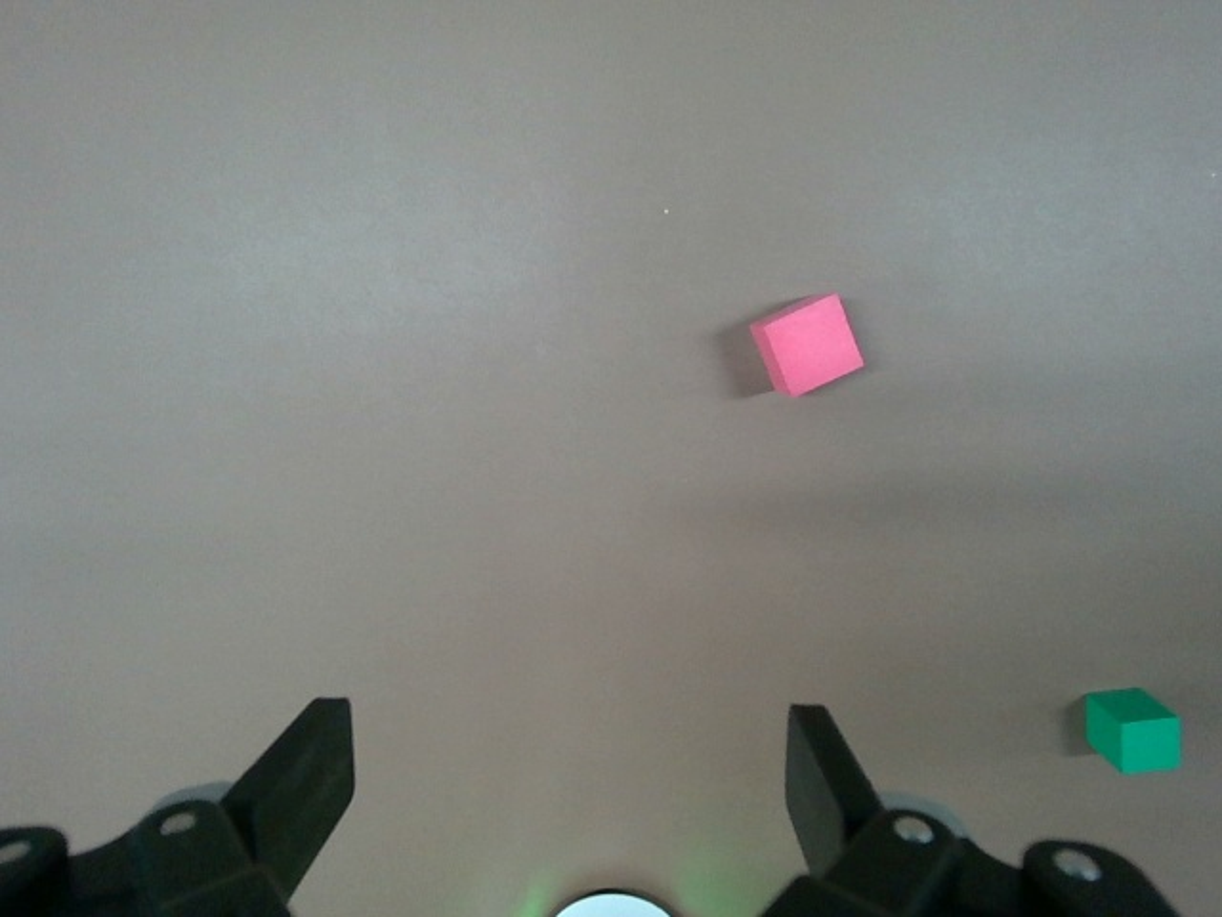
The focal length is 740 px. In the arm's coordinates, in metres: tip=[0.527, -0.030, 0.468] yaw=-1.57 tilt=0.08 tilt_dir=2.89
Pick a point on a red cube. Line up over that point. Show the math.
Red cube: at (806, 344)
Spot straight below the gripper: (615, 450)
Error right in the image ≈ 0.147 m
Error up in the image ≈ 0.086 m
Image right, in the arm's axes = (cos(yaw), sin(yaw)) = (cos(-1.57), sin(-1.57)) = (0.001, -1.000)
Image up, in the arm's axes = (-sin(yaw), cos(yaw)) = (1.000, 0.001)
Move = error right * image right + error up * image up = 0.147 * (0.001, -1.000) + 0.086 * (1.000, 0.001) = (0.086, -0.147) m
New position = tip + move = (0.527, -0.030) + (0.086, -0.147) = (0.613, -0.177) m
Distance to move = sqrt(0.086^2 + (-0.147)^2) = 0.170 m
Lined up before the move (within 0.02 m)? 0.170 >= 0.02, so no
